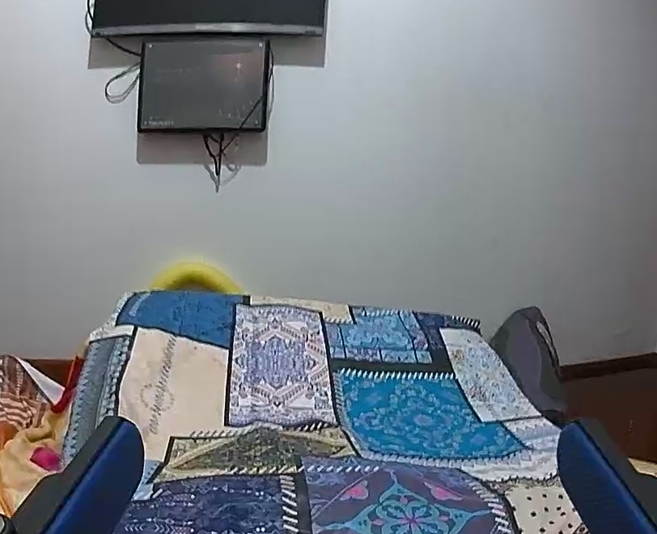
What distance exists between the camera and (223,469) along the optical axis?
1.589ft

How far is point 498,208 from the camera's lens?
67.29 inches

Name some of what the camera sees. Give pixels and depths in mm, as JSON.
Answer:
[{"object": "blue patchwork bedspread", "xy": [397, 414], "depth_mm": 749}]

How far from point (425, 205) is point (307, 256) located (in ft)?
1.439

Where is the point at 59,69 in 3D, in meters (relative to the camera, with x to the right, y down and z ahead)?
(-0.874, -0.640, 1.347)

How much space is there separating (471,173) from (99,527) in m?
1.711

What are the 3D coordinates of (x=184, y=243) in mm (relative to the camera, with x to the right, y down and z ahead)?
(-463, -78, 1556)

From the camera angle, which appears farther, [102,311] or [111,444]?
[102,311]

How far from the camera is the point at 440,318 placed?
3.262ft

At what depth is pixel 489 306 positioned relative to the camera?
1801mm

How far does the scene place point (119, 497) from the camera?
3.72 inches

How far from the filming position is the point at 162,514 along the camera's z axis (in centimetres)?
39.6

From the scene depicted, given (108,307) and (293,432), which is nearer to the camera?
(293,432)

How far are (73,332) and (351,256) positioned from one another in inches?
39.43

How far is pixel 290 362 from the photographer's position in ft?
2.733

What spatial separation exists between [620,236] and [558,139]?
531mm

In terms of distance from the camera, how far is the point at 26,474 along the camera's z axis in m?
0.523

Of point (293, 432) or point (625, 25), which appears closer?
point (293, 432)
